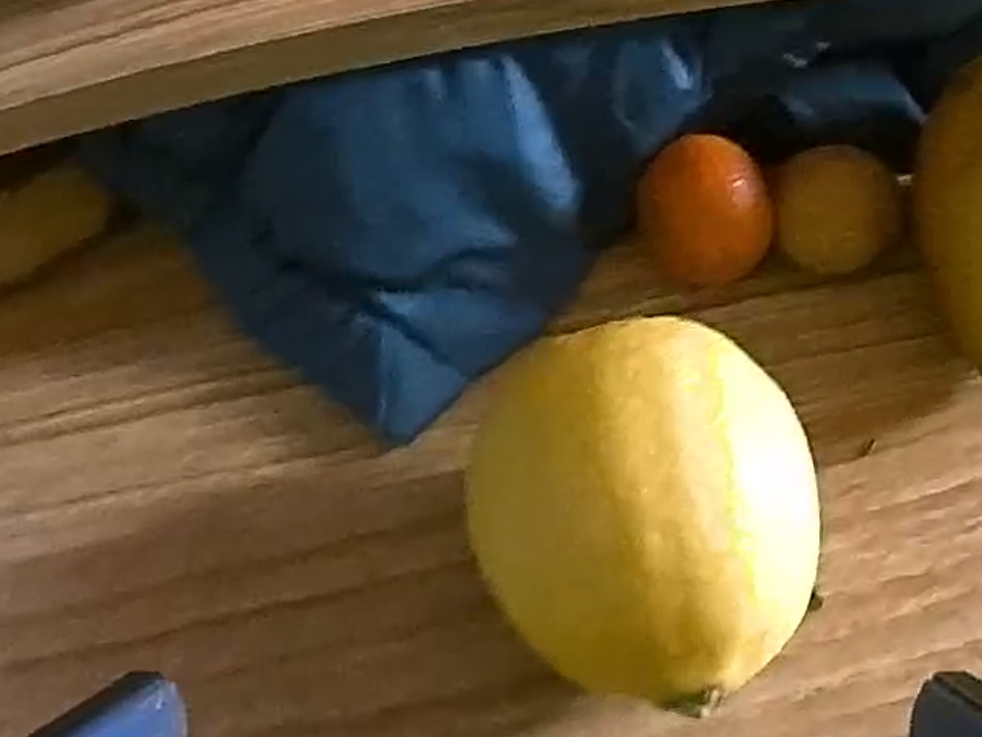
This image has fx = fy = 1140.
The lemon near (643, 482) measures 5.4cm across.
From where the picture was taken, the lemon near (643, 482) is about 16.1cm away.
The camera is separated from the dark blue cloth near (396, 226) by 21.3cm.
